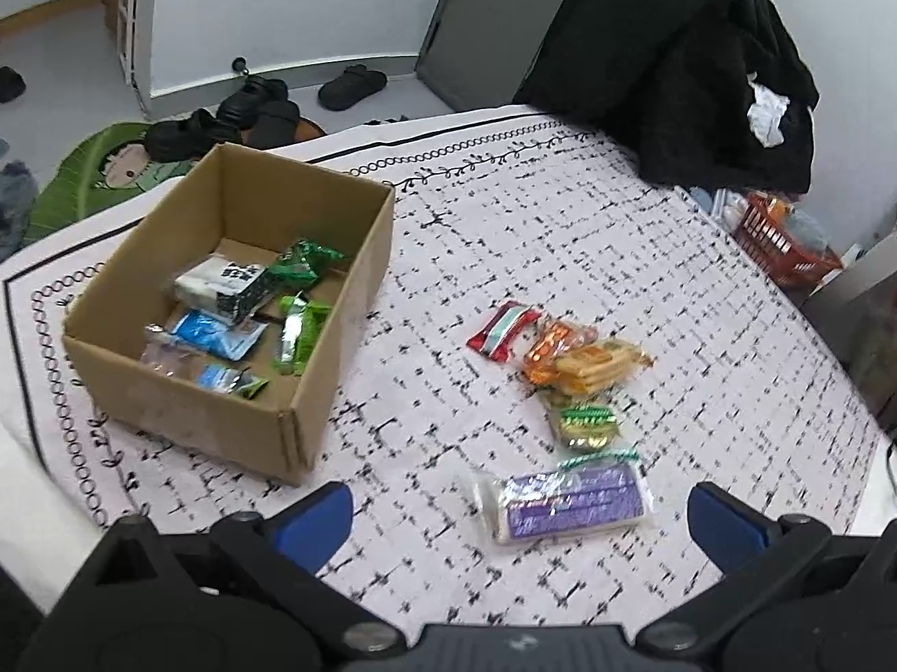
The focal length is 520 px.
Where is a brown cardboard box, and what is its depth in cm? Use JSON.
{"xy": [246, 203], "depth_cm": 35.5}
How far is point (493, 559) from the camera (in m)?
0.312
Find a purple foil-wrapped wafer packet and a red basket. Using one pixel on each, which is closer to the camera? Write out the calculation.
Purple foil-wrapped wafer packet: at (591, 493), depth ≈ 33.8 cm
Red basket: at (795, 269), depth ≈ 65.1 cm
Comparison: 33.8 < 65.1
Answer: purple foil-wrapped wafer packet
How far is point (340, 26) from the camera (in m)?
1.205
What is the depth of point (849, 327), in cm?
90.3
